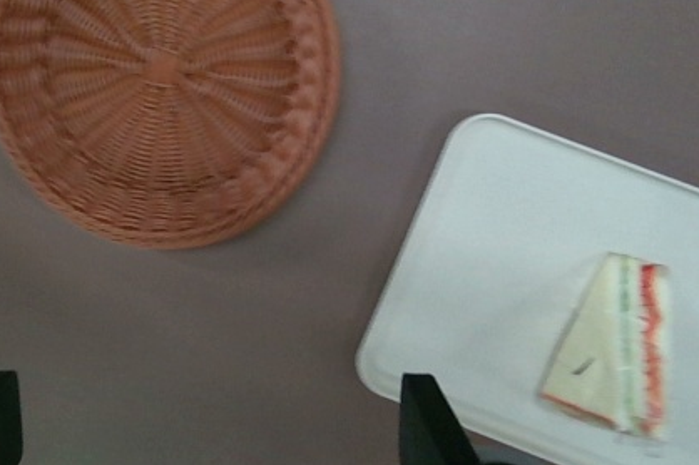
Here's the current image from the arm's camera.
The forward offset of the basket @ (x=161, y=59) from the gripper's fingertips along the approach axis is 405 millimeters.
The end effector points straight at the basket @ (x=161, y=59) after shifting 72 millimeters left and 82 millimeters up.
